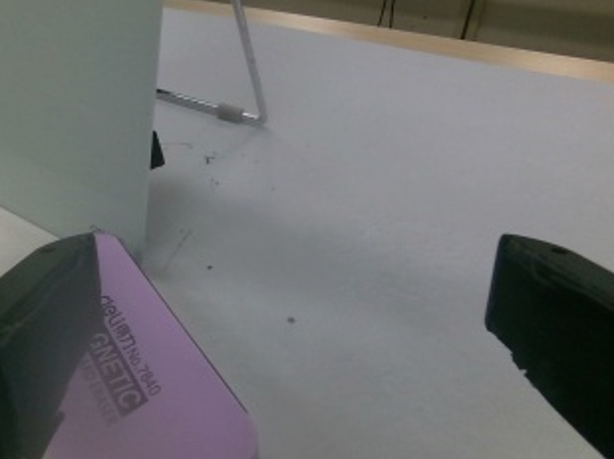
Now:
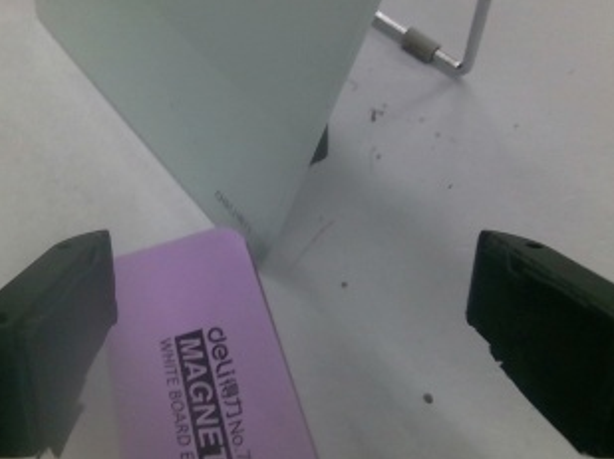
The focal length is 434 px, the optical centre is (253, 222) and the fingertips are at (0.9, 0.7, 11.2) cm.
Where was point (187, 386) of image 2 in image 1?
[100, 367]
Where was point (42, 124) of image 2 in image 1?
out of view
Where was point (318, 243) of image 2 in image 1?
[184, 246]
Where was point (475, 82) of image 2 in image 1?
[274, 126]
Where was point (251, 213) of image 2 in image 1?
[121, 230]
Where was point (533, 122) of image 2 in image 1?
[320, 141]
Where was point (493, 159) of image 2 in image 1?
[300, 168]
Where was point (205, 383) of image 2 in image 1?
[115, 360]
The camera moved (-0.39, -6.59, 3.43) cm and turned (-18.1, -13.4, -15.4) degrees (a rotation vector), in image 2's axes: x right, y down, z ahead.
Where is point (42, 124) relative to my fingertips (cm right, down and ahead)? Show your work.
In image 1: out of view, so can't triangulate
Depth by eye ≈ 21.3 cm
Right of the camera = (x − centre x) × depth / focal length = (42 − 253) × 21.3 / 434 = -10.4 cm
Down from the camera = (y − centre y) × depth / focal length = (124 − 222) × 21.3 / 434 = -4.8 cm
From the fingertips = (right, down, depth) − fingertips = (-10.4, -4.8, 21.3) − (0.9, 0.7, 11.2) = (-11.3, -5.5, 10.1) cm
Would closing now pinch that exact spot? no
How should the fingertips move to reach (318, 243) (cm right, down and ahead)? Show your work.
In image 1: (184, 246)
Lens distortion: small
Corrected for the turn = (184, 246) rotated by (18.1, 13.4, 15.4) degrees = (300, 102)
Disparity in y = 102 − 243 = -141 px
Pixels from centre = 102 − 222 = -120 px
Depth = (focal length × move down − pixels from centre × move ahead) / disparity = (434 × (-6.59) − (-120) × 3.43) / (-141) = (-2860.06 − (-411.6)) / (-141) = -2448.46 / (-141) = 17.4 cm
Right of the camera = (x − centre x) × depth / focal length = (318 − 253) × 17.4 / 434 = 2.6 cm
Down from the camera = (y − centre y) × depth / focal length = (243 − 222) × 17.4 / 434 = 0.8 cm
From the fingertips = (right, down, depth) − fingertips = (2.6, 0.8, 17.4) − (0.9, 0.7, 11.2) = (1.7, 0.1, 6.2) cm
Would closing now pinch that exact spot? no
